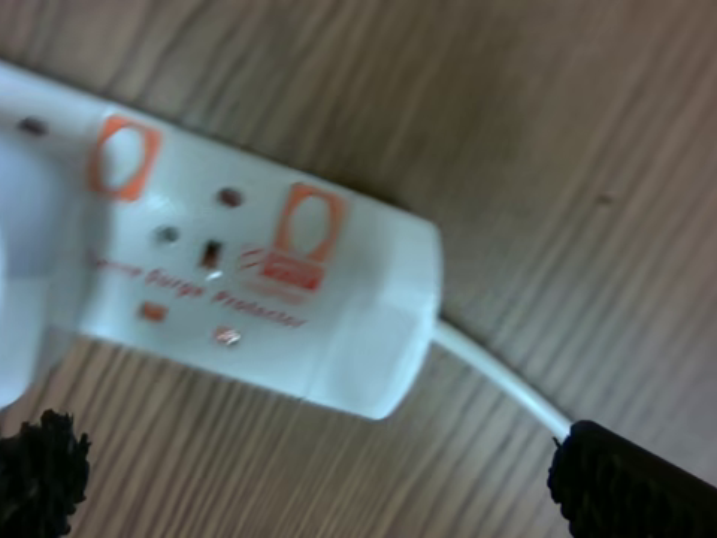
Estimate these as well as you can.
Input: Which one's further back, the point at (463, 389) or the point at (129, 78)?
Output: The point at (463, 389).
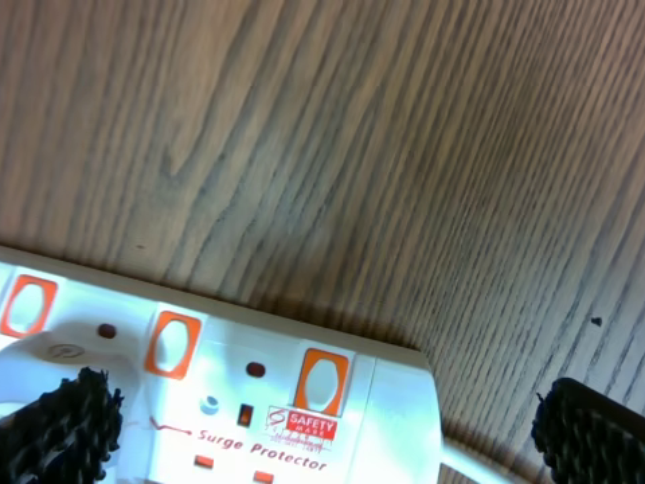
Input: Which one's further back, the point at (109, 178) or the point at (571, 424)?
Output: The point at (109, 178).
